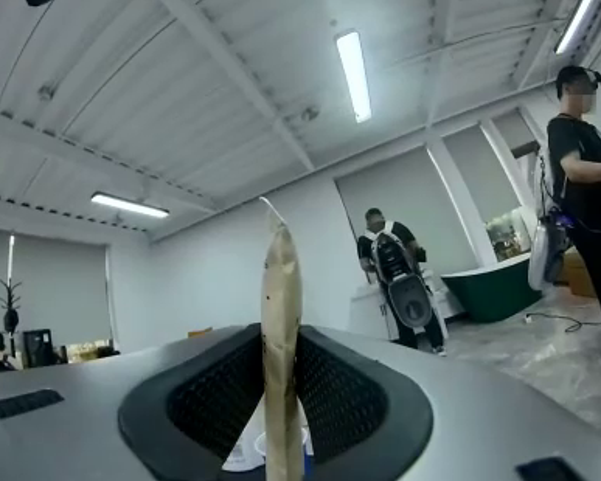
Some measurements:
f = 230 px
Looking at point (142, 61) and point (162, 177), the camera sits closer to point (142, 61).
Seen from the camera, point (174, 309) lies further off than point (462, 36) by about 2.57m.
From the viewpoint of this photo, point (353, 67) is 1.60m away.
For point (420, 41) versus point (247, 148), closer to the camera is point (420, 41).
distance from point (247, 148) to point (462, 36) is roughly 2.89m
